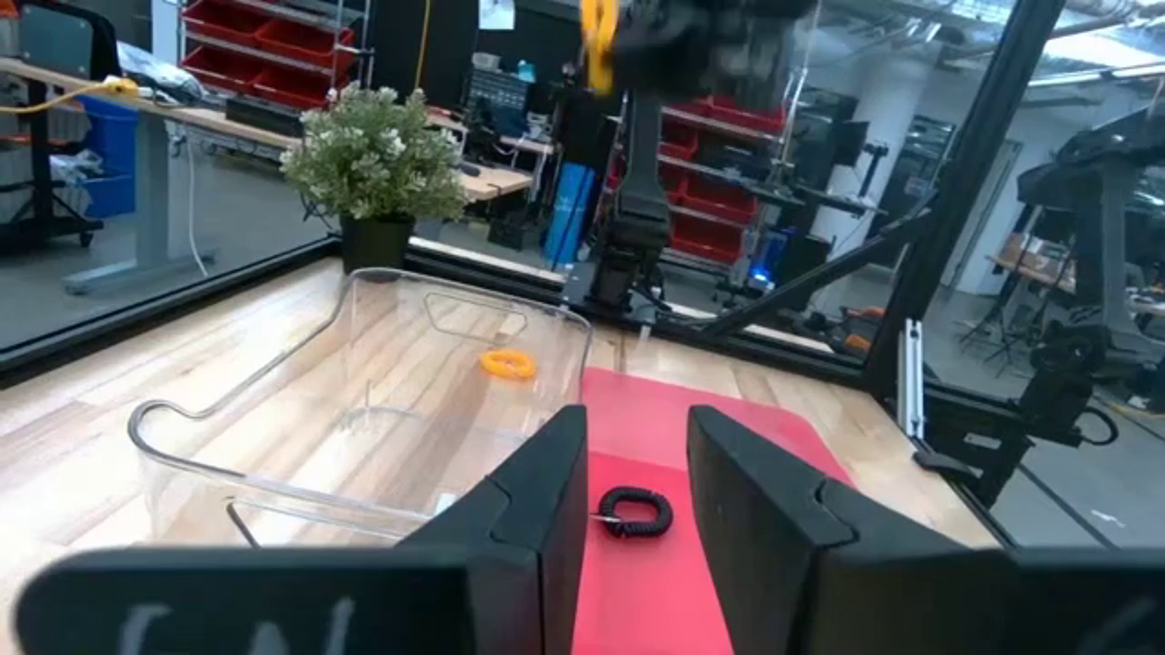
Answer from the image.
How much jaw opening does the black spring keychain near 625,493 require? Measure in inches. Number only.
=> 2.0
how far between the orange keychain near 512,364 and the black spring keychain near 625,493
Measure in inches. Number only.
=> 8.0
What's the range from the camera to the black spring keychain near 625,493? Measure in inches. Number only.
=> 16.5
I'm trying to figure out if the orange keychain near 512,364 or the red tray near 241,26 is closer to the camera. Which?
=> orange keychain
